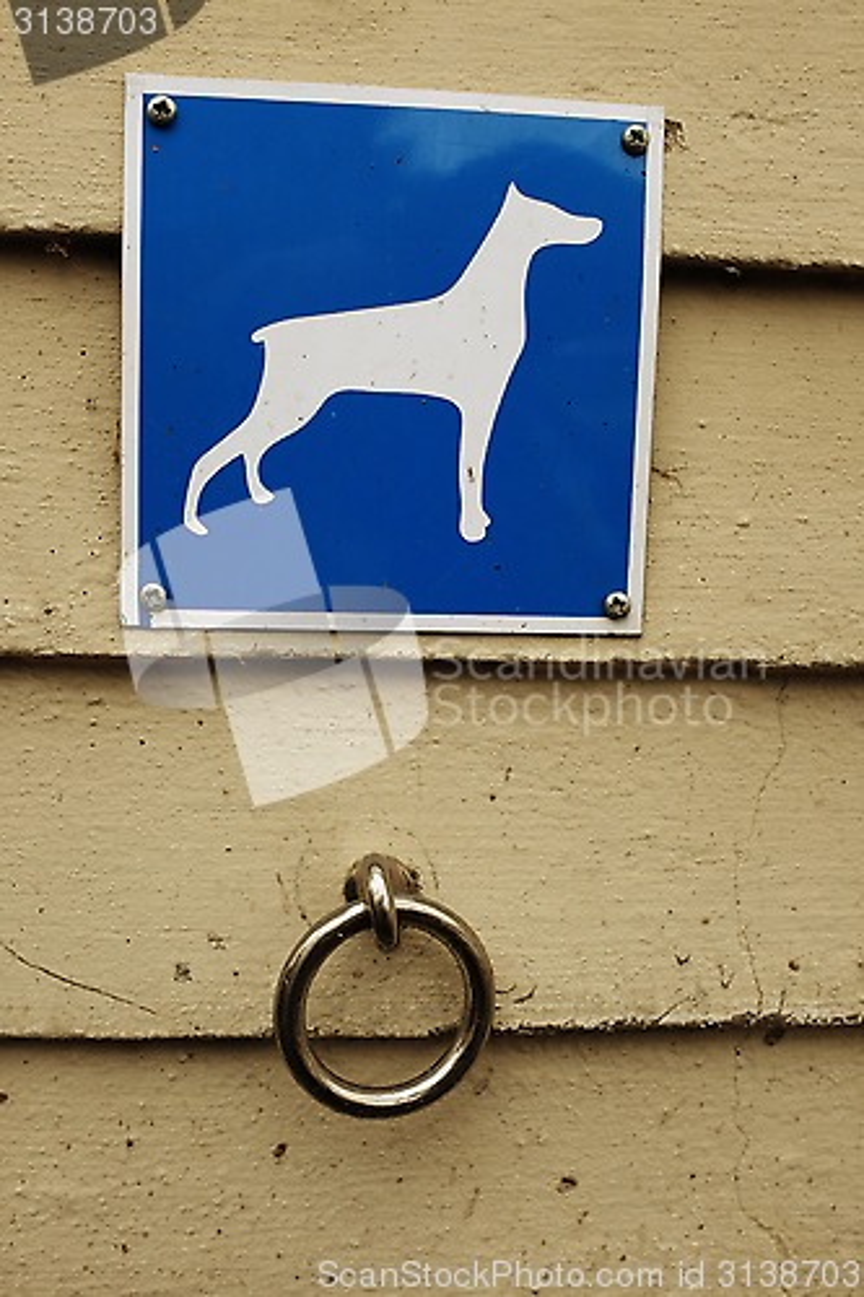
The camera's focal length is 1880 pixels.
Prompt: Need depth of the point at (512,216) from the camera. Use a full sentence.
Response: From the lens, the point at (512,216) is about 537 millimetres away.

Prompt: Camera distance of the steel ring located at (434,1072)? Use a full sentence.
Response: The distance between the lens and the steel ring located at (434,1072) is 526 millimetres.

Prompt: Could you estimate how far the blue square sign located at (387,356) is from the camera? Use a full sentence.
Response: Looking through the camera, the blue square sign located at (387,356) is about 536 millimetres away.

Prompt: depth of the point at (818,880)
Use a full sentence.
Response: The z-distance from the camera to the point at (818,880) is 571 millimetres.

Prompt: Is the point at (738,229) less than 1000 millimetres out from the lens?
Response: yes

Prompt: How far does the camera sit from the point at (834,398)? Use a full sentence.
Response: The point at (834,398) appears at a camera distance of 561 millimetres.

